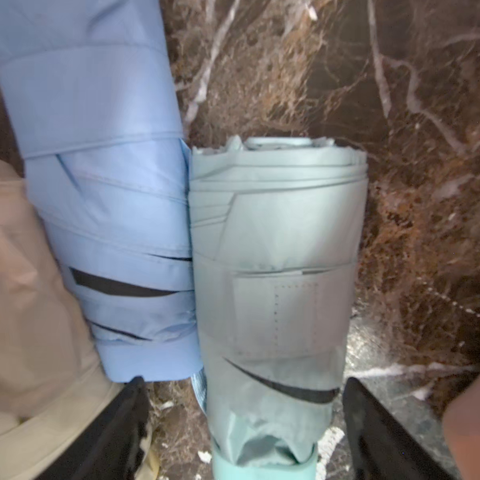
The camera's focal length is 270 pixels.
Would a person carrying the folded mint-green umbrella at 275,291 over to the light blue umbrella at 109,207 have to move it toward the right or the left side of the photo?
Left
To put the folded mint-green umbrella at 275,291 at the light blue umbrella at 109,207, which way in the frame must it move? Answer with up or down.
Up
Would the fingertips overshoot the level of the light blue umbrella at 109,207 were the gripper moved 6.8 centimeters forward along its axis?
Yes
